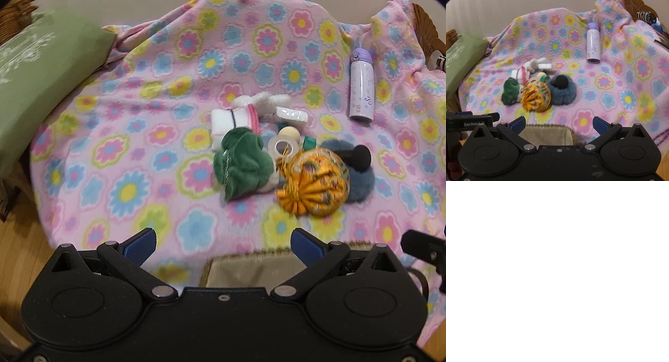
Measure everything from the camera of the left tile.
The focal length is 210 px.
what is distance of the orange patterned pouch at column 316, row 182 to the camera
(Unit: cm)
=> 22.1 cm
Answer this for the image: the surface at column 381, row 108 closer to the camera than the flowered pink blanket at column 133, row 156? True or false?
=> false
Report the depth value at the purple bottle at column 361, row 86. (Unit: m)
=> 0.373 m
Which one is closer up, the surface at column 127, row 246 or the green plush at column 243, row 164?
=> the surface at column 127, row 246
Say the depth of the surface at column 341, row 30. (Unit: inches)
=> 13.9 in
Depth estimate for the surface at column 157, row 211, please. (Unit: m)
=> 0.254 m
